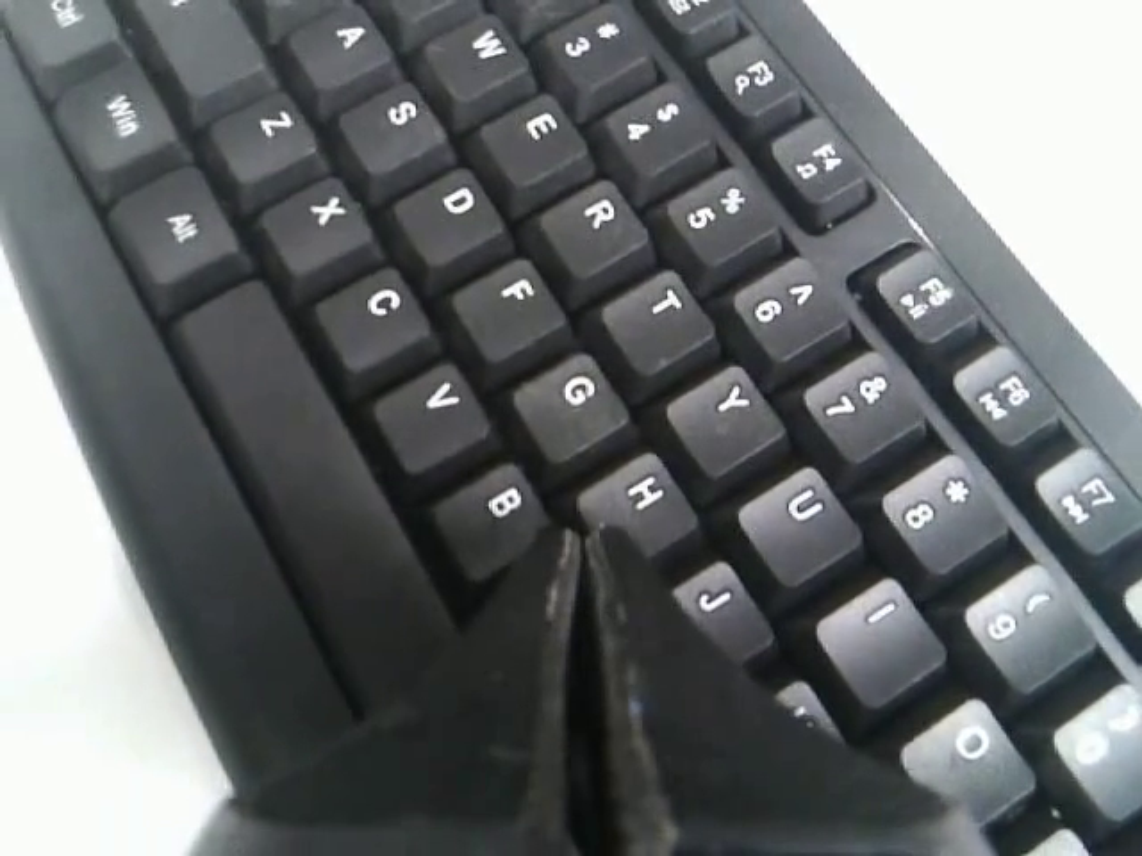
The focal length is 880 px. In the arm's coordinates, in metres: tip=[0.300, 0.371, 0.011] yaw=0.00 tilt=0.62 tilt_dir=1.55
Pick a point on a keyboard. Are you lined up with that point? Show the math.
Keyboard: pixel (422, 280)
Spot straight below the gripper: (580, 640)
Offset right in the picture ~ -0.026 m
Offset up in the picture ~ 0.055 m
Picture right, in the arm's axes = (cos(yaw), sin(yaw)) = (cos(0.00), sin(0.00)) = (1.000, 0.000)
Picture up, in the arm's axes = (-sin(yaw), cos(yaw)) = (0.000, 1.000)
Move = offset right * picture right + offset up * picture up = -0.026 * (1.000, 0.000) + 0.055 * (0.000, 1.000) = (-0.026, 0.055) m
New position = tip + move = (0.300, 0.371) + (-0.026, 0.055) = (0.274, 0.426) m
Distance to move = sqrt((-0.026)**2 + 0.055**2) = 0.061 m
Lined up (within 0.02 m)? 0.061 >= 0.02, so no
